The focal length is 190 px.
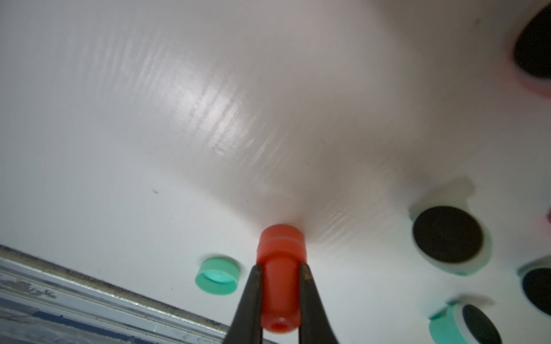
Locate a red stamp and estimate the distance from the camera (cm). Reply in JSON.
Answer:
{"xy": [281, 247], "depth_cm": 8.8}

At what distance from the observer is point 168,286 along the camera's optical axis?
0.435ft

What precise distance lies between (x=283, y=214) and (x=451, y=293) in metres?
0.139

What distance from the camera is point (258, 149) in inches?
3.07

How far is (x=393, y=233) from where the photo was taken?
0.341 feet

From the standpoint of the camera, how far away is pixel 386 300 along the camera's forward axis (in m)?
0.141

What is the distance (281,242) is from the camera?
0.090 meters

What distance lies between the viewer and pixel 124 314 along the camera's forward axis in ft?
0.491

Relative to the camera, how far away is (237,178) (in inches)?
3.35

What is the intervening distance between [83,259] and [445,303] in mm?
248

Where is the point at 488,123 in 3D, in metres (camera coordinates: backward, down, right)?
(-0.073, -0.016, 0.078)

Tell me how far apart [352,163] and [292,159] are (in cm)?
2.5

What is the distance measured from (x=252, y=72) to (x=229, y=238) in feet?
0.264

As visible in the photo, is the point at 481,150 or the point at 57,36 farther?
the point at 481,150

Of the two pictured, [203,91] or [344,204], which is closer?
[203,91]

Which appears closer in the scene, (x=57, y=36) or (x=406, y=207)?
(x=57, y=36)

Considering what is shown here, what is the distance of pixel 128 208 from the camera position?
94mm

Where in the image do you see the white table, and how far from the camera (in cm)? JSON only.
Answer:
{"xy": [178, 149], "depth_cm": 7.8}

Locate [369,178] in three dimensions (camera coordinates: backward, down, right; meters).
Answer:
(-0.086, 0.004, 0.040)
